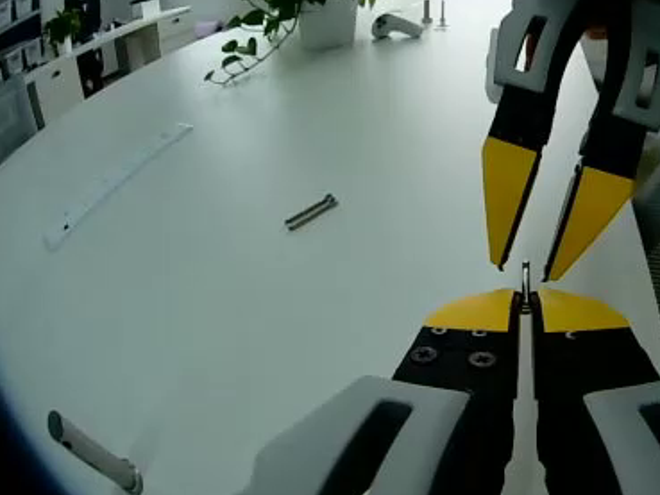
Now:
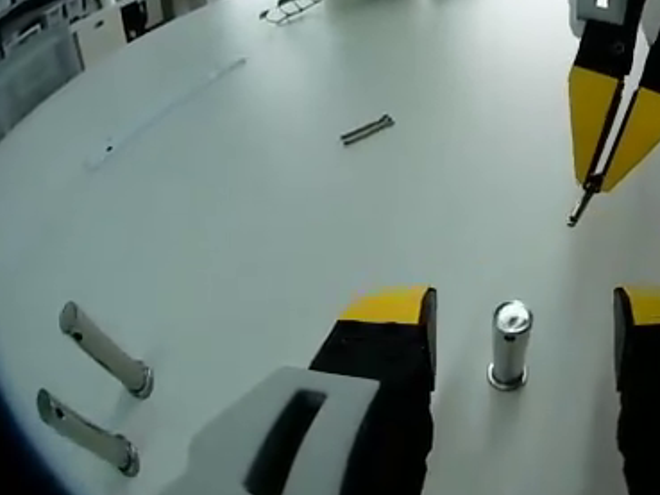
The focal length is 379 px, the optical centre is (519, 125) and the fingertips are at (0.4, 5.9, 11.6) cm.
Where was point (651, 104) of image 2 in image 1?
[597, 183]
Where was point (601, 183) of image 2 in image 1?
[550, 271]
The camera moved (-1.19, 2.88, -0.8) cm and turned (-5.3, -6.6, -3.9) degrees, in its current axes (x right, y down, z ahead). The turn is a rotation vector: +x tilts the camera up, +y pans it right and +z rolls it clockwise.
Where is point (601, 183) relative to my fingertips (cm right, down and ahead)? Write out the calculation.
Match in image 1: (550, 271)
Lens distortion: too large to triangulate
Depth ≈ 15.0 cm
Right of the camera = (x - centre x) · depth / focal length = (601 - 519) · 15.0 / 379 = 3.2 cm
Down from the camera = (y - centre y) · depth / focal length = (183 - 125) · 15.0 / 379 = 2.3 cm
From the fingertips = (right, down, depth) - fingertips = (3.2, 2.3, 15.0) - (0.4, 5.9, 11.6) = (2.8, -3.6, 3.4) cm
If I closed now, would that point be between the fingertips? no
